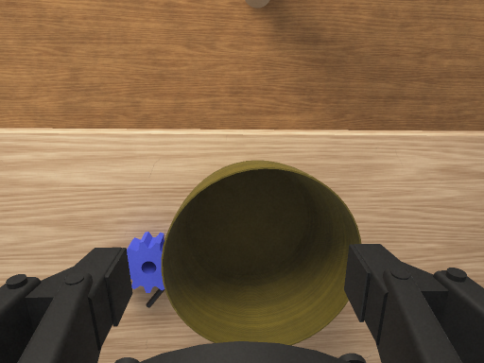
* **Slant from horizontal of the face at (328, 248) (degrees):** 80
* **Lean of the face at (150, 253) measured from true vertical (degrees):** 90
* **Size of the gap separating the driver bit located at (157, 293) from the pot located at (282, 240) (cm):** 5
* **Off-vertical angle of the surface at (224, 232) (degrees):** 90
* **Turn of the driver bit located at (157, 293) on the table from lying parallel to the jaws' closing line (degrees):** 50
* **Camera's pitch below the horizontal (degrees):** 75
